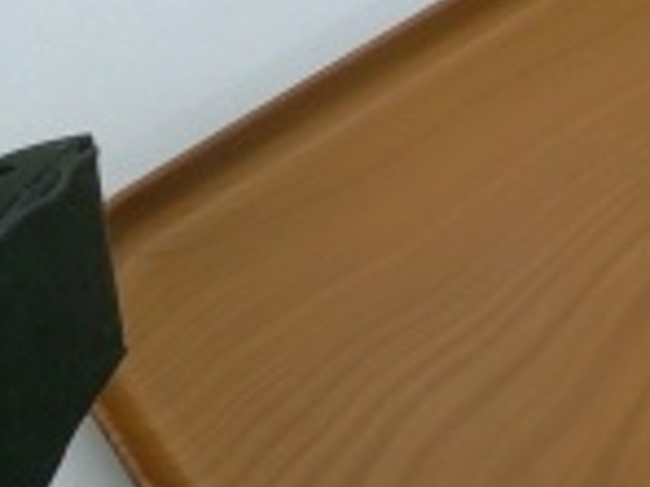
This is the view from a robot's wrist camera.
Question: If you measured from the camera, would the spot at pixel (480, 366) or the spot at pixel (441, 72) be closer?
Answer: spot at pixel (480, 366)

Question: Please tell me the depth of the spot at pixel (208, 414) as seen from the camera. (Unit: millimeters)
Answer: 216

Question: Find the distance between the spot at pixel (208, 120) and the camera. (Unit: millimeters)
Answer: 259

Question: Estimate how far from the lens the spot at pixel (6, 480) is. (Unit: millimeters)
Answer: 86

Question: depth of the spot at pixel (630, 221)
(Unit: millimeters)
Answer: 231

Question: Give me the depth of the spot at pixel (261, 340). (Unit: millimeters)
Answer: 224

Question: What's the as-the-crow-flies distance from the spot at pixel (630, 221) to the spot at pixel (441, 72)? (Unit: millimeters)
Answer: 66

